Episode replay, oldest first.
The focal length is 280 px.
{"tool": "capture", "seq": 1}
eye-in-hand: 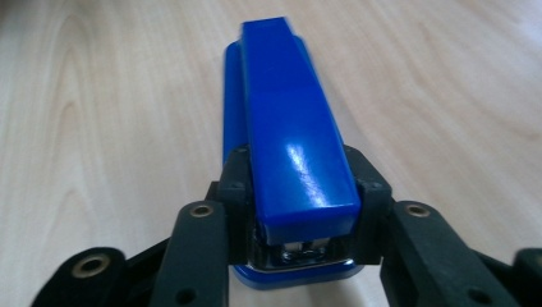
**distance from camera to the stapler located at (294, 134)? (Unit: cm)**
8.6 cm.

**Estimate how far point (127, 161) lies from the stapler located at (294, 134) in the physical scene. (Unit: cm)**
9.7 cm.

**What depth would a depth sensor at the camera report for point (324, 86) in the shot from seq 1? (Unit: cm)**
15.9 cm.

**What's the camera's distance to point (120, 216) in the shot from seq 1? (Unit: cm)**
12.6 cm.

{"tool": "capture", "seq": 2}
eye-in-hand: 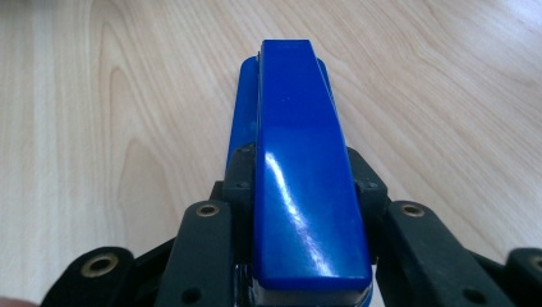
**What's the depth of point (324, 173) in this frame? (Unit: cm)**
7.8 cm.

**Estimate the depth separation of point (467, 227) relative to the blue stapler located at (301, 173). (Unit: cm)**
4.2 cm.

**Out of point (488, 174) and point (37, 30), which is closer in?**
Point (488, 174).

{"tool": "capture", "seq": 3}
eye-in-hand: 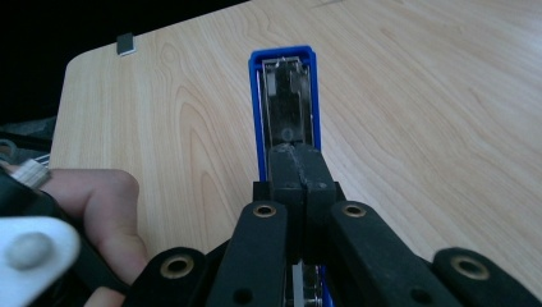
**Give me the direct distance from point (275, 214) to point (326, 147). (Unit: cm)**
14.8 cm.

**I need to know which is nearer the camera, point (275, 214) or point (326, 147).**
Point (275, 214).

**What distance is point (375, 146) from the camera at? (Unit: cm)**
20.4 cm.

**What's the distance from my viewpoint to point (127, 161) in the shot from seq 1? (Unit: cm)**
14.0 cm.

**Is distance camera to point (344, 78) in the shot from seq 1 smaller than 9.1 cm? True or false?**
False.

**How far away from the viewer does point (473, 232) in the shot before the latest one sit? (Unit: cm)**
11.8 cm.

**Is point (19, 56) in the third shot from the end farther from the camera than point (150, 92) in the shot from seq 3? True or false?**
False.

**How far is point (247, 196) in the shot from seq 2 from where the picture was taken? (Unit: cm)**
7.5 cm.

